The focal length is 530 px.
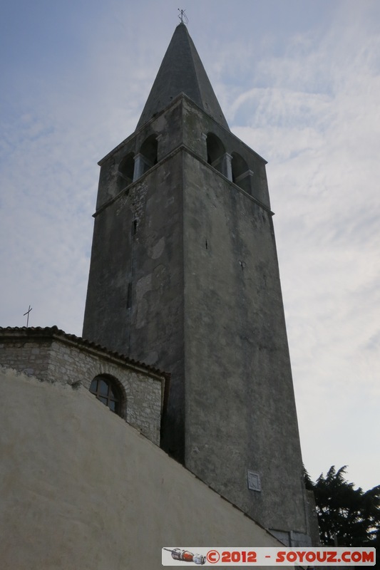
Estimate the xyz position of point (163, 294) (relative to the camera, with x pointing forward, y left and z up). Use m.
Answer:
(15.85, 0.78, -0.29)

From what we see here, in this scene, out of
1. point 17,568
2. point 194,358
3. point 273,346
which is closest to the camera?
point 17,568

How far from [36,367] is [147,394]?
2772mm

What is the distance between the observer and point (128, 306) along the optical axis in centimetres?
1712

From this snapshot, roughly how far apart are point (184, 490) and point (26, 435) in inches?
111

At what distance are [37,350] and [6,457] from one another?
4.12 m

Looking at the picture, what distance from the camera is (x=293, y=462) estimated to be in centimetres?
1545

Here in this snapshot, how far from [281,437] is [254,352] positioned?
261 cm

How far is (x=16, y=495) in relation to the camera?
689cm

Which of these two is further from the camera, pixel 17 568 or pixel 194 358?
pixel 194 358

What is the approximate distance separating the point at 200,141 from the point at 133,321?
24.1 feet

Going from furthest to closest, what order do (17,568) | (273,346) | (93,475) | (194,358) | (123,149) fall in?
(123,149) > (273,346) > (194,358) > (93,475) > (17,568)

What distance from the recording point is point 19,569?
258 inches

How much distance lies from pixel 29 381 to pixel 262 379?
31.3ft

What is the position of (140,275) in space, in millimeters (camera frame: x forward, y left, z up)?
(17266, 1611, 311)

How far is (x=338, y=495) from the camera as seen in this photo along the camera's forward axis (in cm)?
2869

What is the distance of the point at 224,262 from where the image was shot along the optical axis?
17141 millimetres

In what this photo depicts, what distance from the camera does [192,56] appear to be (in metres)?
25.2

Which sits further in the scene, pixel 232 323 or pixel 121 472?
pixel 232 323

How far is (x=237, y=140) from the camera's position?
21.7 metres

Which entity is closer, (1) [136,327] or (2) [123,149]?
(1) [136,327]

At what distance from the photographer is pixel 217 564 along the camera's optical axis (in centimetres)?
857

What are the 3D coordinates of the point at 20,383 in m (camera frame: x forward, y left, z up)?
(7.66, 2.43, -1.41)
